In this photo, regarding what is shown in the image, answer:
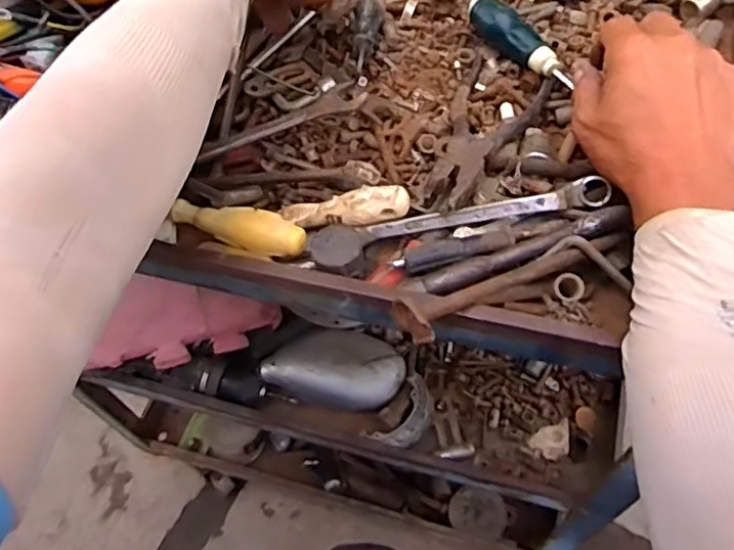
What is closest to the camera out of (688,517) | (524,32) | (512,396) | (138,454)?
(688,517)

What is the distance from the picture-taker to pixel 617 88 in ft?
1.222

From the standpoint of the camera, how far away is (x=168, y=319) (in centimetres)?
65.9

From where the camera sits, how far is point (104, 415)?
33.40 inches

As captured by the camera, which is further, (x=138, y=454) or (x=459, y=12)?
(x=138, y=454)

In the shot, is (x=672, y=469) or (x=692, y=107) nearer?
(x=672, y=469)

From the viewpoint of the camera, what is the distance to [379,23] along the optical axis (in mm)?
536

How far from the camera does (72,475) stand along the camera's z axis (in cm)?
104.3

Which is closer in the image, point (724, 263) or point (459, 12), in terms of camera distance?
point (724, 263)

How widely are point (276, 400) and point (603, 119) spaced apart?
451mm

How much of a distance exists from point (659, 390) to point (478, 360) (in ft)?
1.306

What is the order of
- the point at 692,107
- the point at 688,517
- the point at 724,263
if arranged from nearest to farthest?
the point at 688,517
the point at 724,263
the point at 692,107

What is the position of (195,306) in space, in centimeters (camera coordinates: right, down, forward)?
(-18.5, 3.4, 67.0)

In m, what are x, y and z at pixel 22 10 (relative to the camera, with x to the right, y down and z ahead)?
(-0.244, -0.187, 0.441)

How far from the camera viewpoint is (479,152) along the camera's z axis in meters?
0.425

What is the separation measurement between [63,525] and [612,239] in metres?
0.974

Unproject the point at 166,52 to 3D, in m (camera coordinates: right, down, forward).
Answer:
(-0.101, -0.112, 0.312)

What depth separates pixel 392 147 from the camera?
470 millimetres

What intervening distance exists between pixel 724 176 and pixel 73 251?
336 mm

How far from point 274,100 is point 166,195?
0.723 ft

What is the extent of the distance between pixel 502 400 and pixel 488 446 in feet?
0.172

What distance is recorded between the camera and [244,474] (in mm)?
933

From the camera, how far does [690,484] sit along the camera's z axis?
28.0 cm
